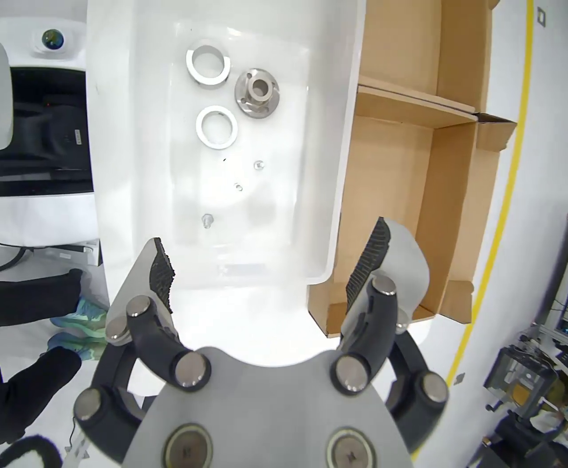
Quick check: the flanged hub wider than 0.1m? no
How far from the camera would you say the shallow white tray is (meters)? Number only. 0.264
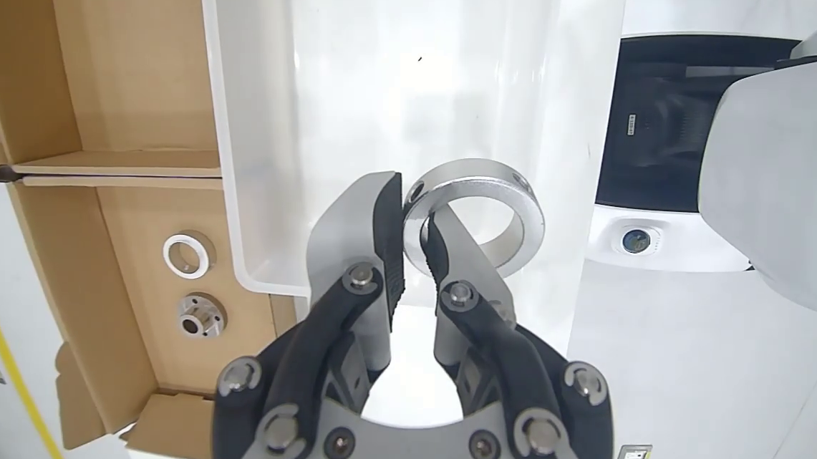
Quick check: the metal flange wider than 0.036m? yes
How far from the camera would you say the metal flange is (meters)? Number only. 0.357
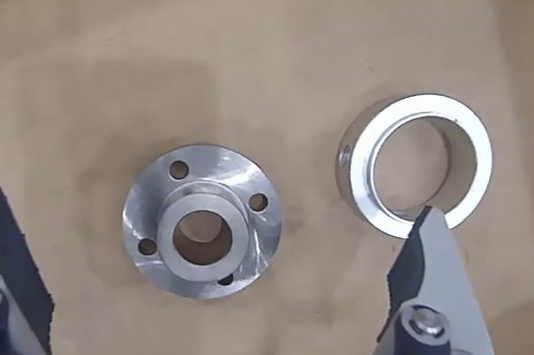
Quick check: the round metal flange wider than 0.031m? yes
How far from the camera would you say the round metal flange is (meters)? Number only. 0.145
